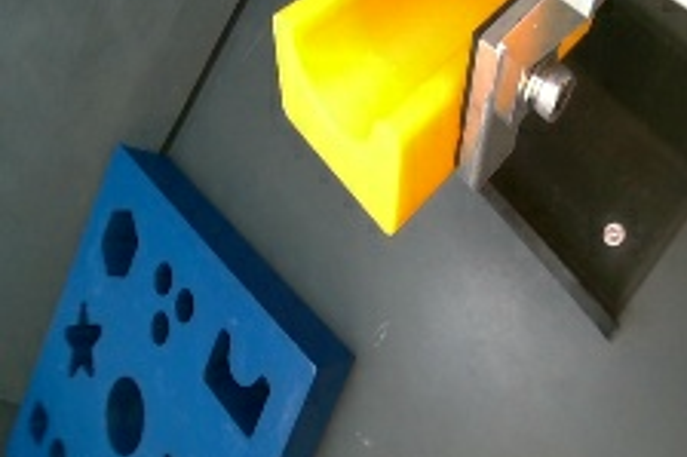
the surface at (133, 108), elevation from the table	33 millimetres
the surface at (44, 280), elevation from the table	34 millimetres
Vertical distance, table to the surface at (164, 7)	42 millimetres
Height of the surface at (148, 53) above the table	39 millimetres
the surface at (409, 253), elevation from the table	0 millimetres
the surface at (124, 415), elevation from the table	35 millimetres
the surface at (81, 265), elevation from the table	50 millimetres
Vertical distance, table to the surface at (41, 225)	49 millimetres
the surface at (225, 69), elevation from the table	0 millimetres
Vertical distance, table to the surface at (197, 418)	50 millimetres
